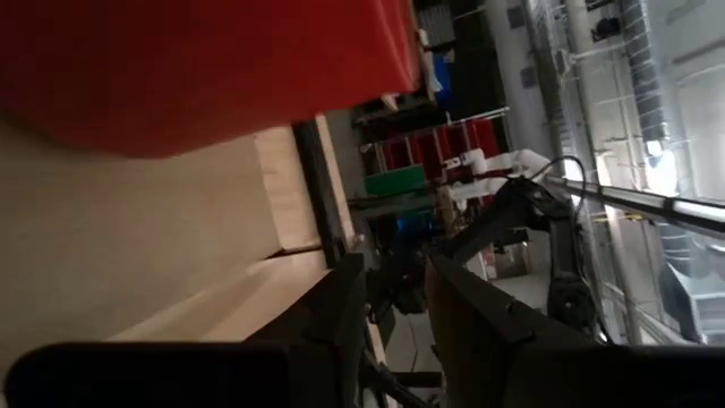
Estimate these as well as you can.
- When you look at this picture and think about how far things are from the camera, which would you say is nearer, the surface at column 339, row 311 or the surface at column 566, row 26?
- The surface at column 339, row 311.
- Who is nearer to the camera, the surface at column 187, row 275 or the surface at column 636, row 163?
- The surface at column 187, row 275.
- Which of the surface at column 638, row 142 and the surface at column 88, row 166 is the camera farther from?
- The surface at column 638, row 142.
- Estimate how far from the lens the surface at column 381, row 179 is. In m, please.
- 3.48 m.
